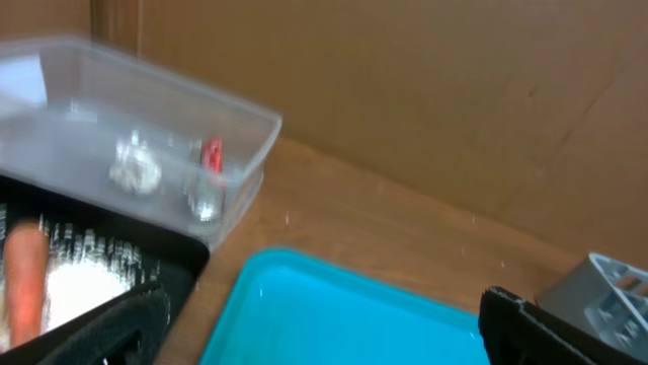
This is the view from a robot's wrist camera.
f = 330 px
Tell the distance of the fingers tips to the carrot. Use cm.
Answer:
30.1 centimetres
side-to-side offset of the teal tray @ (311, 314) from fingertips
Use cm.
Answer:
Left by 1.4 centimetres
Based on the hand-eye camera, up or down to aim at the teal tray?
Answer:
Down
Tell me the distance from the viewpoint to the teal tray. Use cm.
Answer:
34.0 centimetres
